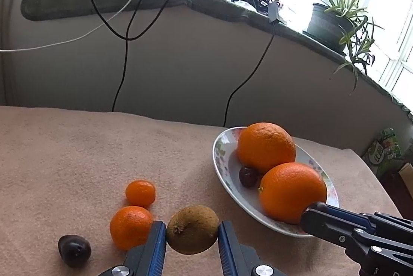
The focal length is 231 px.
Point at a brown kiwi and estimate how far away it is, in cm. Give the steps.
Location: (192, 230)
Edges: (188, 254), (196, 204)
Size in pixels = √((196 - 188)² + (254 - 204)²) = 51 px
Real size ≈ 2.7 cm
Depth = focal length × real size / size in pixels = 231 × 2.7 / 51 = 12.2 cm
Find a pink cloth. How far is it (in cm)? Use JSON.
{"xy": [28, 181], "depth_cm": 18.8}
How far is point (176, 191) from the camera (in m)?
0.24
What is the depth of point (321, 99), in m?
0.54
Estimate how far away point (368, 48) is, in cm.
34.3
